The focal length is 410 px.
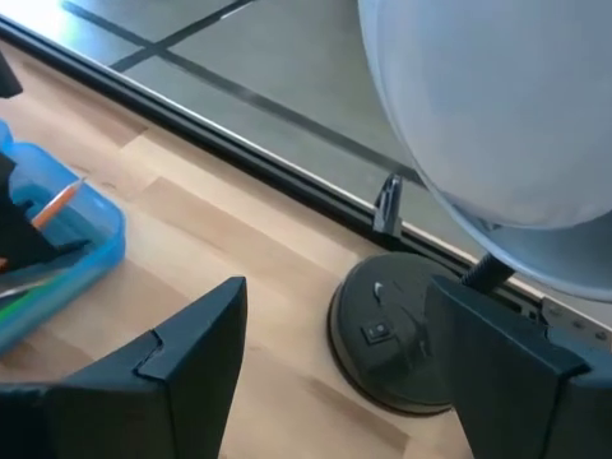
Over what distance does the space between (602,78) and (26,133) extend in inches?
18.16

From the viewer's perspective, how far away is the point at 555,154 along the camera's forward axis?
8.7cm

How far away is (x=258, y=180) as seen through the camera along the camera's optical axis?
412 mm

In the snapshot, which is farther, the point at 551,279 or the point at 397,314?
the point at 397,314

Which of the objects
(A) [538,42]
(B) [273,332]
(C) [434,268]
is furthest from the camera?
(C) [434,268]

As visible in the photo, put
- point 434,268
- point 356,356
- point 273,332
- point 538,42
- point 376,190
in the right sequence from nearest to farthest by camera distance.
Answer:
point 538,42, point 356,356, point 273,332, point 434,268, point 376,190

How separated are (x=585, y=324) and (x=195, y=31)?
7.934 ft

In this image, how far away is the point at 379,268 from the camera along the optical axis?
0.336 m

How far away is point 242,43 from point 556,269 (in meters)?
2.455

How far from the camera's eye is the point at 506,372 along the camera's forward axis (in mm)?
73

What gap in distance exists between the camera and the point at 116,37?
6.907 feet

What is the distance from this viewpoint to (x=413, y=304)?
0.321 metres

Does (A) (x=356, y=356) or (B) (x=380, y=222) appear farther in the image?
(B) (x=380, y=222)

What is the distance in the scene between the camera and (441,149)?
0.115m

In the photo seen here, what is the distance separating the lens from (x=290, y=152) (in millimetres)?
1841

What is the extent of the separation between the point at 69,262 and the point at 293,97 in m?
1.904

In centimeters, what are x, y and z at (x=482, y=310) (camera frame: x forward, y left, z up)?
(8.4, -3.6, -1.6)

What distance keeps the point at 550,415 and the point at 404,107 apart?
3.45 inches

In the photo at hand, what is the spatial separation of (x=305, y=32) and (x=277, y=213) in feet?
7.936

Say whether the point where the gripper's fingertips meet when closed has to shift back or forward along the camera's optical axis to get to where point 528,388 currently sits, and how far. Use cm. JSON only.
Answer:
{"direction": "back", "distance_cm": 4.1}

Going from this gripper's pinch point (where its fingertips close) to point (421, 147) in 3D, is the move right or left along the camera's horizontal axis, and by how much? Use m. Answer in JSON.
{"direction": "right", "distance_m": 0.023}

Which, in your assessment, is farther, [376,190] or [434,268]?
[376,190]

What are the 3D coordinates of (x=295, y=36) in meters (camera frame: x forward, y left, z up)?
(2.449, 0.065, 1.143)

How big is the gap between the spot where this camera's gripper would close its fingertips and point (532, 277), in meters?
0.051

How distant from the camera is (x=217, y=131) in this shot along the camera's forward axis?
0.426 meters

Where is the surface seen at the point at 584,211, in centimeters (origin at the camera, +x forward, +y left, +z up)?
(8.4, -5.6, 0.4)

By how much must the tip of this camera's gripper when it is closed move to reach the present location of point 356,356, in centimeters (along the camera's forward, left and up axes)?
(18.3, -2.5, -7.1)
